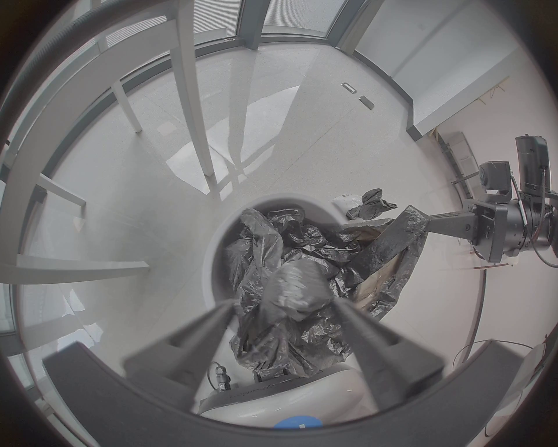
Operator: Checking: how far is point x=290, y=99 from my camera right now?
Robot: About 59.2 cm
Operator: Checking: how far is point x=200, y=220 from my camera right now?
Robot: About 39.0 cm
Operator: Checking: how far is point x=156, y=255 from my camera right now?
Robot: About 33.7 cm
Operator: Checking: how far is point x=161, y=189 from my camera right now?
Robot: About 37.2 cm
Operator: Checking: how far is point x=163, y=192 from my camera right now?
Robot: About 37.3 cm
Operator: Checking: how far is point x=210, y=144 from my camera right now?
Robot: About 44.2 cm
